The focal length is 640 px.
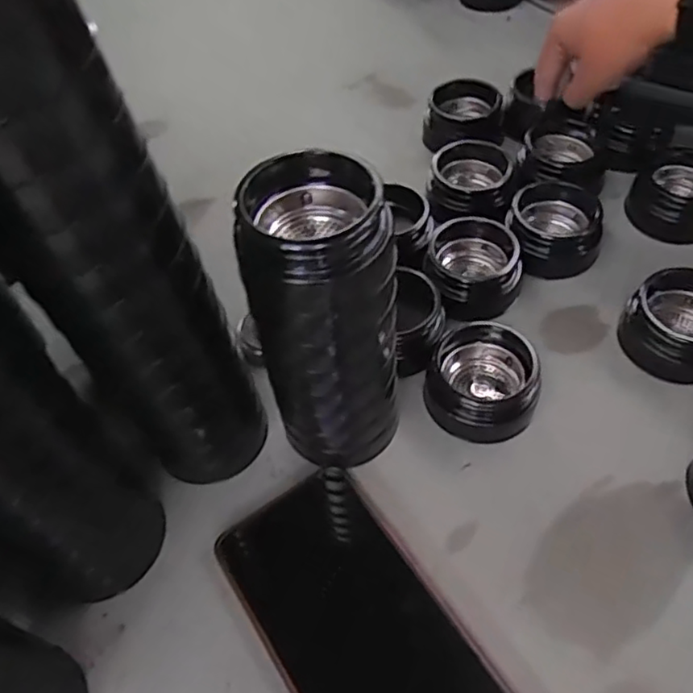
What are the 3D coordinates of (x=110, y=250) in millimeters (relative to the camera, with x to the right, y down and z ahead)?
(-84, -34, 228)

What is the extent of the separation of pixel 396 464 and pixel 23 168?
0.761 ft

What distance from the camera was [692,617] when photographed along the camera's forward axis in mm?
295

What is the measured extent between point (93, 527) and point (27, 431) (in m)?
0.084

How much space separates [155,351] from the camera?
27.0cm

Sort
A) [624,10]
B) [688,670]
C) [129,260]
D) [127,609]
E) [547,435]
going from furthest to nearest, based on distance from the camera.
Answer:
[624,10] > [547,435] > [127,609] > [688,670] > [129,260]

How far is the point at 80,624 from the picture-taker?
311 millimetres

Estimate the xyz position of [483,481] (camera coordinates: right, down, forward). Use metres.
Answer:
(0.074, 0.072, 0.344)

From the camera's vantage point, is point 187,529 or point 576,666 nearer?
point 576,666

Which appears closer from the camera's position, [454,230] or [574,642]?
[574,642]

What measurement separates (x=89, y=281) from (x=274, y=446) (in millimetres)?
164

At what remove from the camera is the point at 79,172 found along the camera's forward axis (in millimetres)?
206

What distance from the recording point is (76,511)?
0.930ft

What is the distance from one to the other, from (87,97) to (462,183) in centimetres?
33.1

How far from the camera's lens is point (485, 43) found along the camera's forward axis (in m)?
0.607

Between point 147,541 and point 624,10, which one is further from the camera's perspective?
point 624,10

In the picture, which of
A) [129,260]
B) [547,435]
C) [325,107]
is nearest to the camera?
[129,260]

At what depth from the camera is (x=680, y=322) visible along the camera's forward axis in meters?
0.394

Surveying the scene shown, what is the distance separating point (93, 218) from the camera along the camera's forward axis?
0.711 feet

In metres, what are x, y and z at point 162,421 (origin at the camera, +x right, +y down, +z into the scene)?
(-0.088, 0.036, 0.306)

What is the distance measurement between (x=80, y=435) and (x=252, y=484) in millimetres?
106

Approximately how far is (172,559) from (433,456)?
14.7cm

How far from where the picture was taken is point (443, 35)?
61.4 cm
